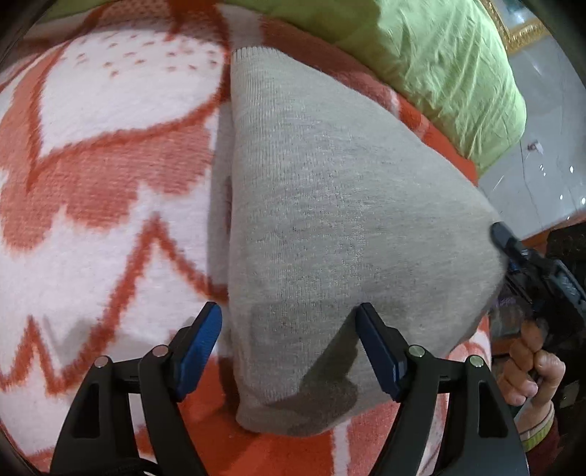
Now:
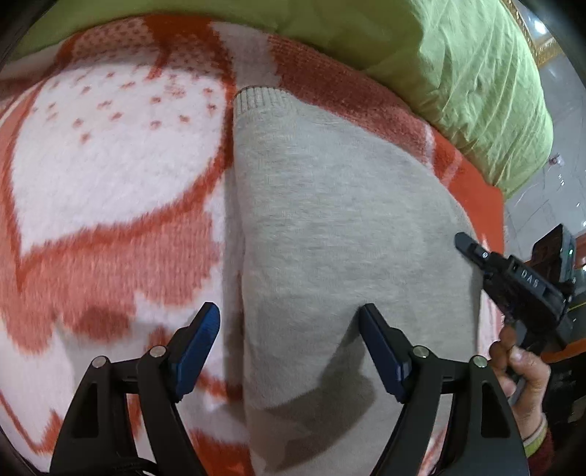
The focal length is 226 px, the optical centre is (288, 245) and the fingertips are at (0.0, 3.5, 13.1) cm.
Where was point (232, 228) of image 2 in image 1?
[225, 144]
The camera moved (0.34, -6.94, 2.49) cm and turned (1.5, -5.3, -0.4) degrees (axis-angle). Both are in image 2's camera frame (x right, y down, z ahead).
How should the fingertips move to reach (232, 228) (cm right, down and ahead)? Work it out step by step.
Same point in image 1: (225, 144)
Lens distortion: too large to triangulate
Depth by eye ≈ 14.2 cm
Right of the camera = (x - centre x) × depth / focal length = (232 - 288) × 14.2 / 226 = -3.5 cm
Down from the camera = (y - centre y) × depth / focal length = (228 - 245) × 14.2 / 226 = -1.1 cm
From the fingertips = (right, down, depth) - fingertips = (-3.5, -1.1, 14.2) - (0.0, 3.5, 13.1) = (-3.5, -4.6, 1.1) cm
Between the fingers? no
